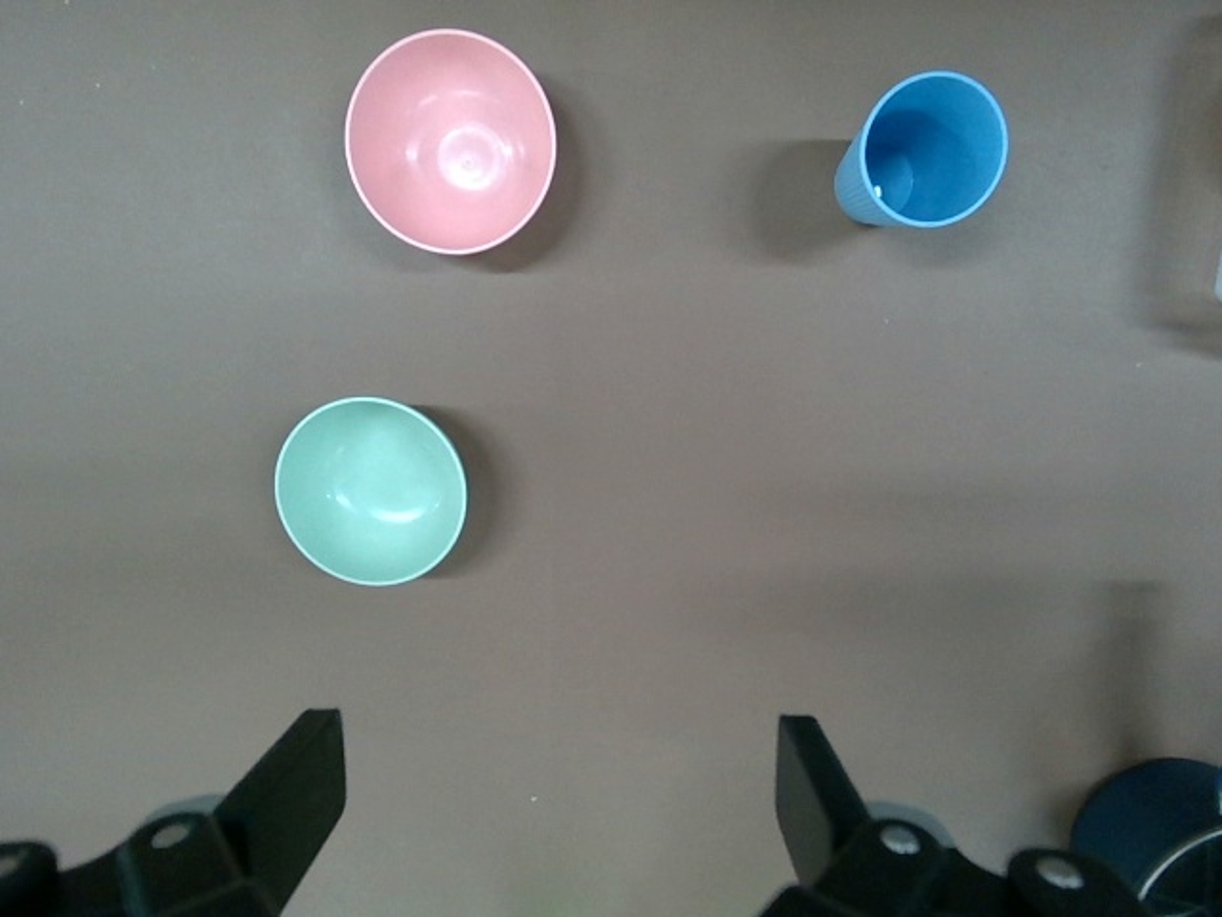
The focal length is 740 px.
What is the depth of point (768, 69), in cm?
50.6
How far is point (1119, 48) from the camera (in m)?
0.497
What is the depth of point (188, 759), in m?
0.617
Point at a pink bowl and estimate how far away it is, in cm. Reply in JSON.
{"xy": [451, 128], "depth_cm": 50.9}
